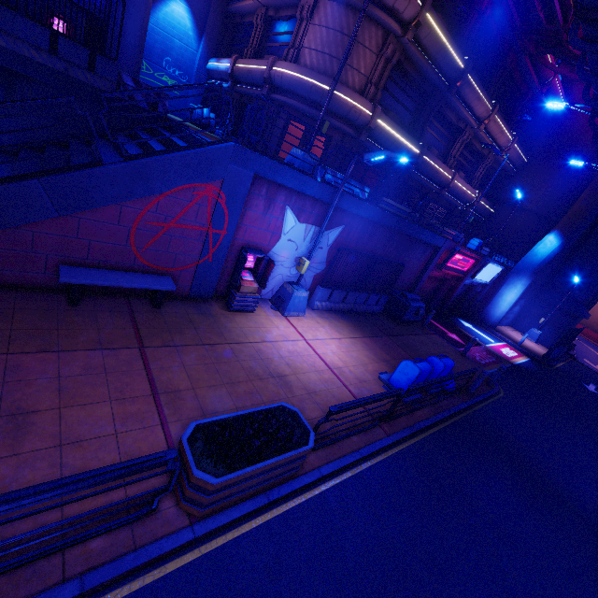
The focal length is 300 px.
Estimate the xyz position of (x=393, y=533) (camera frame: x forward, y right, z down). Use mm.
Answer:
(5504, 1746, 4309)

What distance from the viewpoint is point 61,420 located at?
4.66 metres

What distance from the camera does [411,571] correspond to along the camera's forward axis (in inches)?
198

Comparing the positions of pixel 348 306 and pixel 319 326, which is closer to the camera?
pixel 319 326

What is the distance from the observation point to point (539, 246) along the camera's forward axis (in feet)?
74.8

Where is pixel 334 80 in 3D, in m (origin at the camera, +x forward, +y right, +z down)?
(9.38, 1.13, -6.84)

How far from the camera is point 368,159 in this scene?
28.6 feet

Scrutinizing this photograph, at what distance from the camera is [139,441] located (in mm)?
4875

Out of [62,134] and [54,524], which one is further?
[62,134]

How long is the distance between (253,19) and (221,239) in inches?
766

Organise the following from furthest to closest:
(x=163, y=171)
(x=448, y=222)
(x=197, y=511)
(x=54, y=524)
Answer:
(x=448, y=222)
(x=163, y=171)
(x=197, y=511)
(x=54, y=524)

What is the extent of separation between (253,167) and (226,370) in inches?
213

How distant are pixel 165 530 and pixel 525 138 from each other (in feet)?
119

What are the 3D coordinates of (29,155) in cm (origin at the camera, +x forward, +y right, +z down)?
(948, -854, -455)

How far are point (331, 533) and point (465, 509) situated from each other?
12.0 ft

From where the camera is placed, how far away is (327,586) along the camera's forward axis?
4.36 m

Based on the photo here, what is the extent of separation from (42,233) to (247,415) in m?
5.93

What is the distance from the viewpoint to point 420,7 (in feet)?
45.0

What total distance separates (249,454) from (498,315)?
25175 millimetres

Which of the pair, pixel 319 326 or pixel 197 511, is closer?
pixel 197 511

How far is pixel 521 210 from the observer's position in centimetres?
2708

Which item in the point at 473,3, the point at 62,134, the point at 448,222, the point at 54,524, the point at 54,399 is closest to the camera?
the point at 54,524

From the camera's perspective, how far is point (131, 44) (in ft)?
46.7
